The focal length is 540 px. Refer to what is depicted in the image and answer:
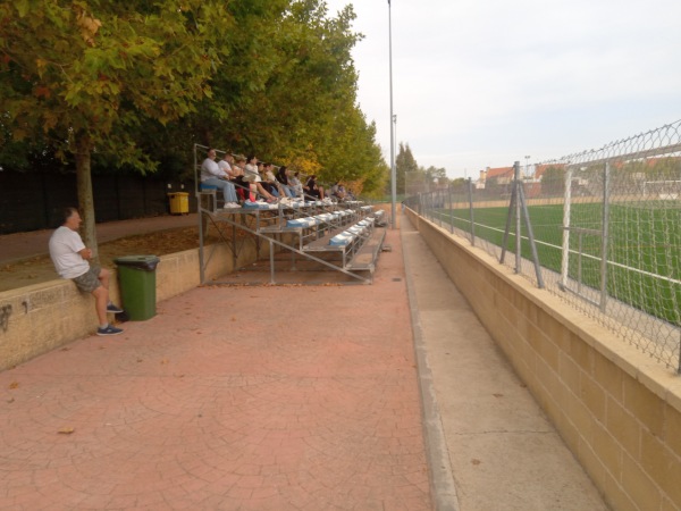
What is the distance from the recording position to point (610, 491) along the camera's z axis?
10.3 feet

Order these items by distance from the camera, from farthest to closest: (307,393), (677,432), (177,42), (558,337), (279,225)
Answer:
(279,225) > (177,42) > (307,393) > (558,337) > (677,432)

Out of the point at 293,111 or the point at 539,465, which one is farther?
the point at 293,111

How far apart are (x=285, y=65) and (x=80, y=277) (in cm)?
813

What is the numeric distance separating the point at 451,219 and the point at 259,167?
18.0ft

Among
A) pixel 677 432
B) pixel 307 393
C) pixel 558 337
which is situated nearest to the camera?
pixel 677 432

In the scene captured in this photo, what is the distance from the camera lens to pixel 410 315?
8.45 m

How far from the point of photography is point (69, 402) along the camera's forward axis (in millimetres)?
4895

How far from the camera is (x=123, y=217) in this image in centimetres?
2194

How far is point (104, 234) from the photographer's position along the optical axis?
50.8 feet

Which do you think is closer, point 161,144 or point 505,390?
point 505,390

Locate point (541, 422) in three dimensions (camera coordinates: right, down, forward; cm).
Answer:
(162, 135, 433)

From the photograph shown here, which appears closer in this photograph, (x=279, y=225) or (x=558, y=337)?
(x=558, y=337)

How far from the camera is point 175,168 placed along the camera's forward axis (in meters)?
23.3

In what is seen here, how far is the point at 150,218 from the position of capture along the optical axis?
76.2 feet

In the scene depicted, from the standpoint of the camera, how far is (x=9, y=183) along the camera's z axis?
15680mm

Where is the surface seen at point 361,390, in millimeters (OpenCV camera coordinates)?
(201, 1288, 5152)

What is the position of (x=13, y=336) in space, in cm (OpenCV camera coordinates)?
(-356, 88, 585)

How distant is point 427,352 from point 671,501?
155 inches

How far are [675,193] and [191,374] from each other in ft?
15.2

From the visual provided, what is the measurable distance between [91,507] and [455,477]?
7.47ft

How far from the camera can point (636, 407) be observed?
284cm

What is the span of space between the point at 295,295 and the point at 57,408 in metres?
5.74
